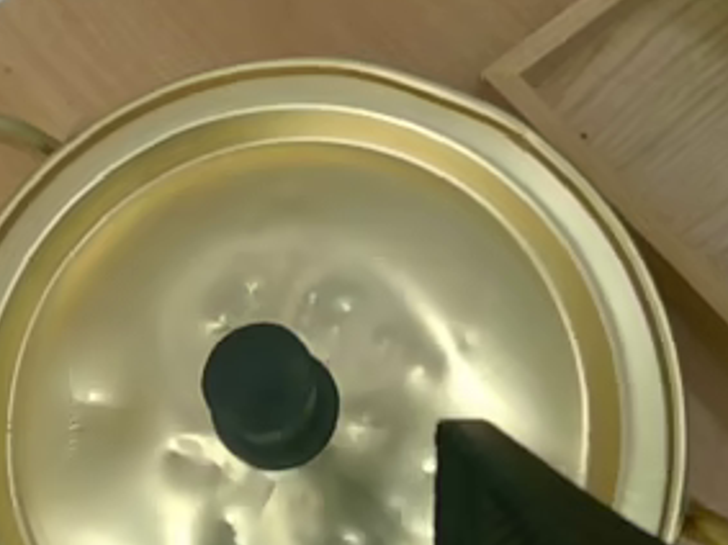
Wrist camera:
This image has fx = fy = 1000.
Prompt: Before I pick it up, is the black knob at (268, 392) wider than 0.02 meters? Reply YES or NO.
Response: YES

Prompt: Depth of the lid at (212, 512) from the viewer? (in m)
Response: 0.218

